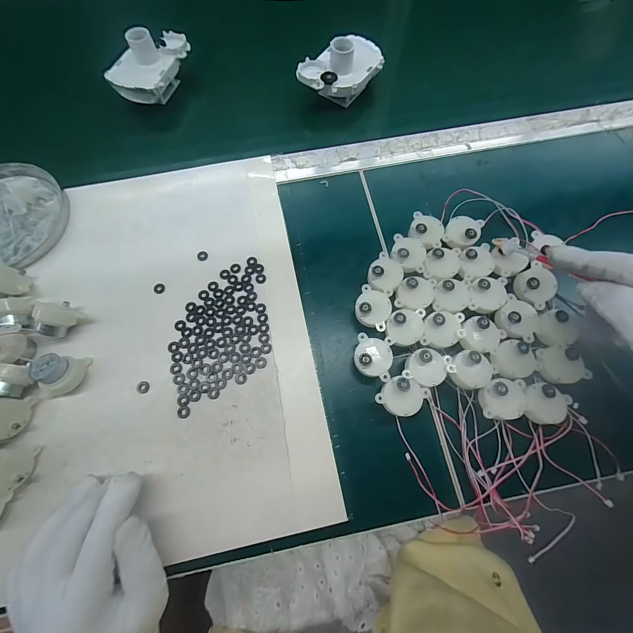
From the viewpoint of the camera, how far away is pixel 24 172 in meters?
0.338

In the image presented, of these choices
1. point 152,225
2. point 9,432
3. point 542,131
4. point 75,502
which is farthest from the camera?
point 542,131

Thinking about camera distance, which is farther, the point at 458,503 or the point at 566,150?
the point at 566,150

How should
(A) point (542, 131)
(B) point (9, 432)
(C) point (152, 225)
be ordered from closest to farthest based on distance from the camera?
(B) point (9, 432) → (C) point (152, 225) → (A) point (542, 131)

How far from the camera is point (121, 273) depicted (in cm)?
30.0

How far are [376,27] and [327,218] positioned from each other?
1.972ft

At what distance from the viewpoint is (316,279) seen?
30.4 centimetres

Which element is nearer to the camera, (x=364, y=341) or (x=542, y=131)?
(x=364, y=341)

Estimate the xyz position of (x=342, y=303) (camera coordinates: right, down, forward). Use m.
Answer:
(0.026, -0.013, 0.296)

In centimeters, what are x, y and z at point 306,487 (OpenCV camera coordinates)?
(-0.8, 14.2, 24.6)

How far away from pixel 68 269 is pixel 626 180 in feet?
2.011

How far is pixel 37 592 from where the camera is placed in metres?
0.189

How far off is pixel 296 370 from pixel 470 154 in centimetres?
32.2

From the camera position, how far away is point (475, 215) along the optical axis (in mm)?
311

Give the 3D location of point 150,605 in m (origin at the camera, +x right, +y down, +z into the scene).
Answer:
(-0.113, 0.198, 0.203)

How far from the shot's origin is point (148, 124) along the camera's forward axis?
0.388 metres

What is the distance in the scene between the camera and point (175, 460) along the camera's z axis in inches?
9.76

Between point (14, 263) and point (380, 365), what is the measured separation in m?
0.373

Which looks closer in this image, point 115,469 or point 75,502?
point 75,502

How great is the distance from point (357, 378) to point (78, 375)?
0.822 feet

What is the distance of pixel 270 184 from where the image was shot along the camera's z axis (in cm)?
33.8

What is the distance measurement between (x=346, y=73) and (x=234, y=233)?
23.6 cm

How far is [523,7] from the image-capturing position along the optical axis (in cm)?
111.0
